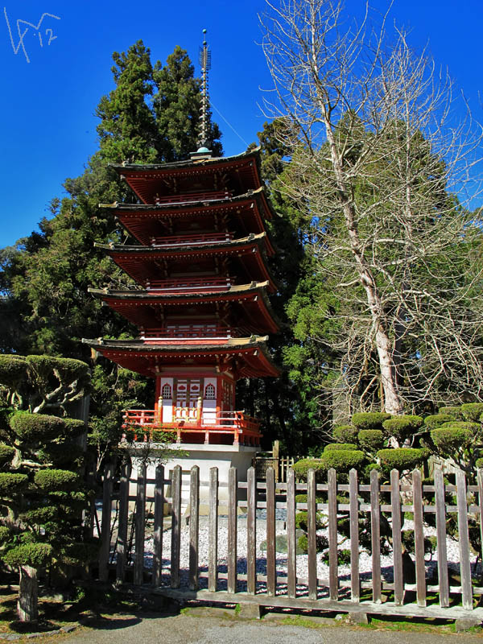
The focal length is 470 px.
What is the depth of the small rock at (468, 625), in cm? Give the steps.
Edge pixels: (454, 626), (482, 621)
Real size: about 29.1 cm
Size in the image = sqrt((482 - 454)^2 + (626 - 621)^2) = 28 px
Distance = focal length * real size / size in the image = 470 * 29.1 / 28 = 488.5 cm
